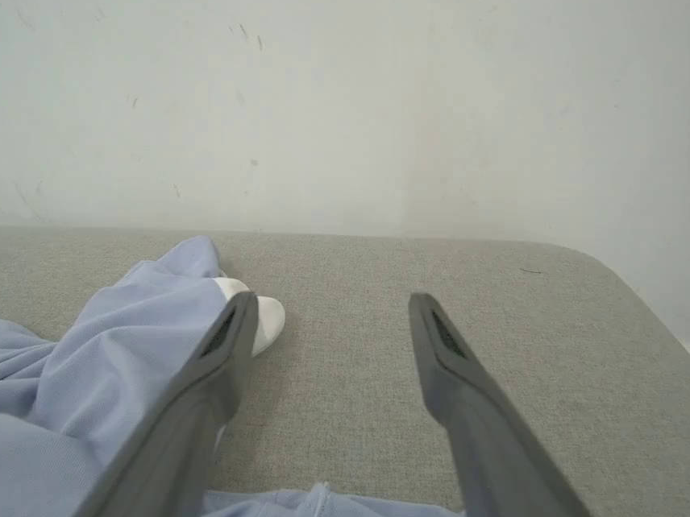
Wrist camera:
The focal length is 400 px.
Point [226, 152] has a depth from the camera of 0.559 metres.
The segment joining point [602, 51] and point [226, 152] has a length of 0.492 metres.
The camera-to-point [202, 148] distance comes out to 0.556 metres.
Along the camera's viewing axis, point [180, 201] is 0.608 metres out.
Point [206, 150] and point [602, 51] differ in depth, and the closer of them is point [602, 51].
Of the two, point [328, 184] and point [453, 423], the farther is point [328, 184].
